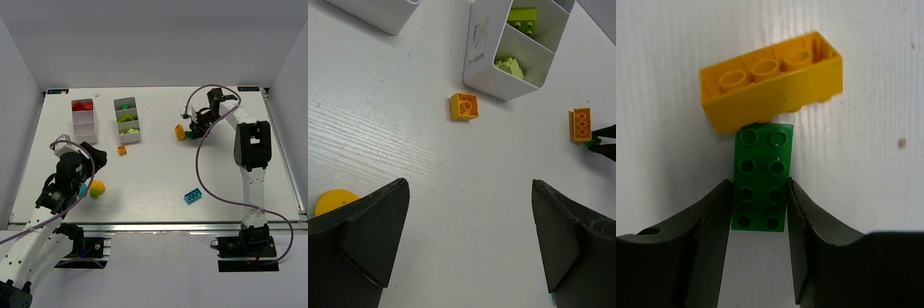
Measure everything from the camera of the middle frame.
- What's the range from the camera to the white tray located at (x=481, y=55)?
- 32.9 cm
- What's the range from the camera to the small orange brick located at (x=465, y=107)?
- 34.8 cm
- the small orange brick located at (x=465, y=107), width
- 3.9 cm
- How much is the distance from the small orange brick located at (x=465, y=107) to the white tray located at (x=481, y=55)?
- 7.1 cm
